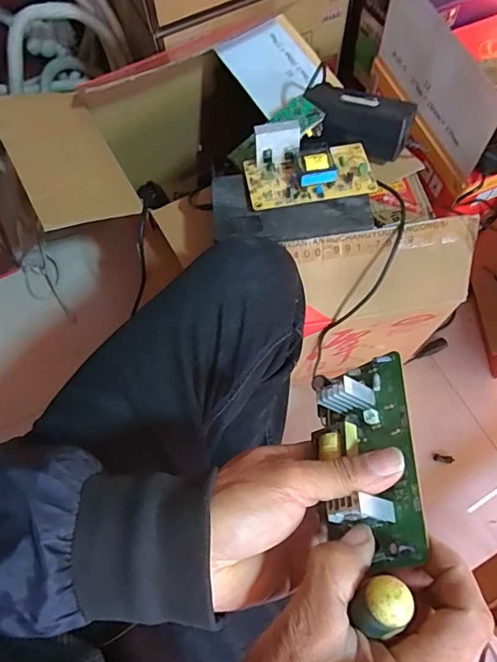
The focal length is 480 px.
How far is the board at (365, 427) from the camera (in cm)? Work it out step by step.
Endpoints: (352, 369), (381, 573)
Physical span: about 12.2 cm
Span in pixels = sqrt((381 - 352)^2 + (573 - 369)^2) = 206 px
Distance = focal length * physical span / span in pixels = 480 * 12.2 / 206 = 28.4 cm
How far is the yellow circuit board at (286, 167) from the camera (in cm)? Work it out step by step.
Endpoints: (243, 172), (366, 154)
Physical span: about 14.9 cm
Span in pixels = sqrt((366 - 243)^2 + (172 - 154)^2) = 124 px
Distance = focal length * physical span / span in pixels = 480 * 14.9 / 124 = 57.7 cm
